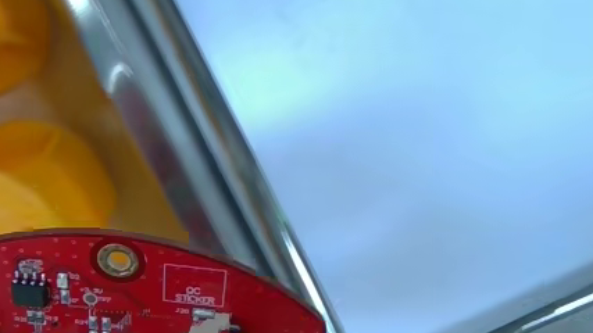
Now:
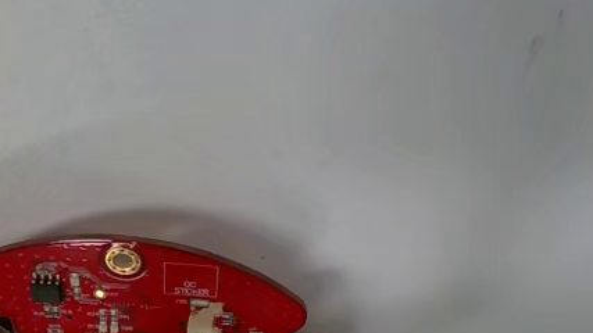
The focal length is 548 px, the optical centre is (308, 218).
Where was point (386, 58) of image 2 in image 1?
[541, 20]
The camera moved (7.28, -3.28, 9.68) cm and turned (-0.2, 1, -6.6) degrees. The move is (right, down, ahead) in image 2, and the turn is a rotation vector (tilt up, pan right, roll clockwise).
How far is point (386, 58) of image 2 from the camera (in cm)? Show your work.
Same point in image 1: (541, 20)
Lens distortion: small
Corrected for the turn = (541, 20) rotated by (0.2, -1, 6.6) degrees = (551, 47)
Parallax in x = 551 − 386 = 165 px
Pixels from centre = 551 − 308 = 243 px
Depth = (focal length × move right − pixels from centre × move ahead) ÷ parallax = (548 × 7.28 − 243 × 9.68) ÷ 165 = (3989.44 − 2352.24) ÷ 165 = 1637.2 ÷ 165 = 9.9 cm
